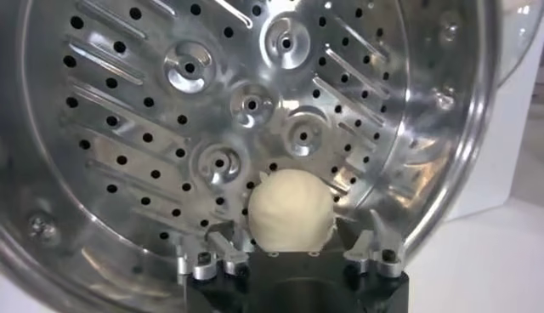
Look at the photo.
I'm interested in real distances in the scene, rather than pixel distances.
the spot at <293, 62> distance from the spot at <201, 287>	0.164 m
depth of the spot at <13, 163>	0.155 m
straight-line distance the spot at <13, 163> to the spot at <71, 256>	0.062 m
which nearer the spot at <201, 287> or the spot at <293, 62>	the spot at <201, 287>
